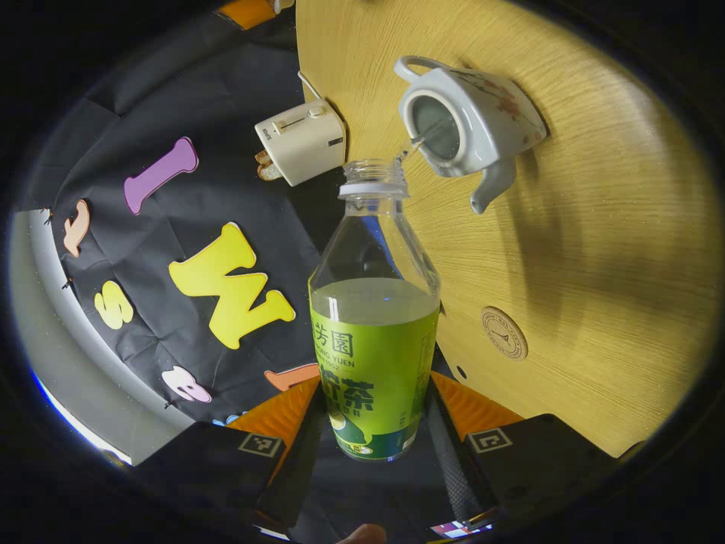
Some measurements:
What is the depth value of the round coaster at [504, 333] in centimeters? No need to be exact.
27 centimeters

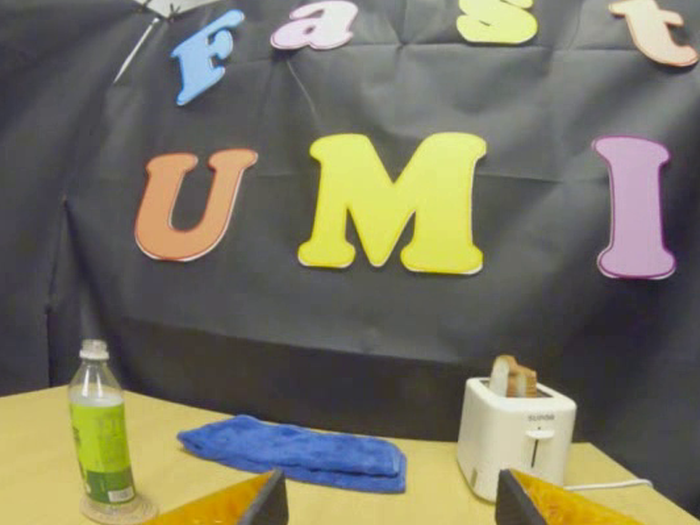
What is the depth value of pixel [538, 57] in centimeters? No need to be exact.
77 centimeters

